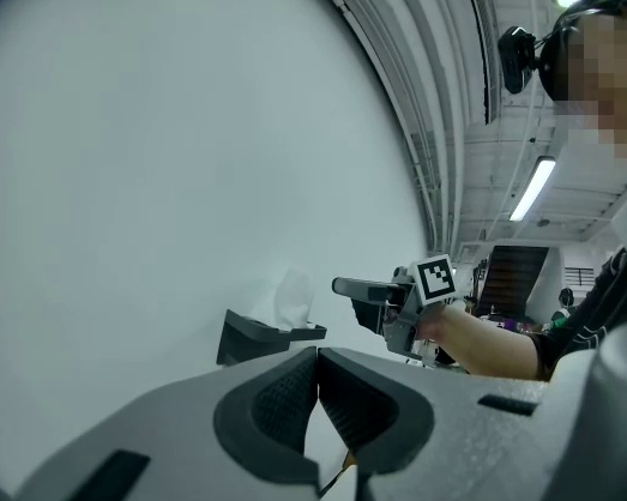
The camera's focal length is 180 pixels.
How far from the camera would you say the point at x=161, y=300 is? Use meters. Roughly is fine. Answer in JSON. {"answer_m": 0.19}
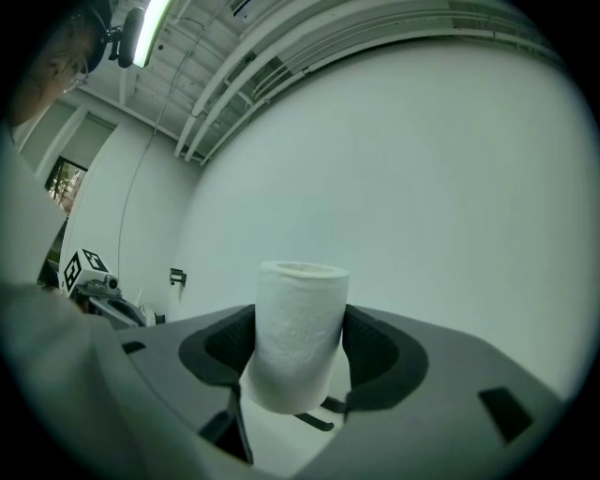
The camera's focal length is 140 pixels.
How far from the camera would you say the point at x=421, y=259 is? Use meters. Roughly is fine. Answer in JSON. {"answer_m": 0.18}
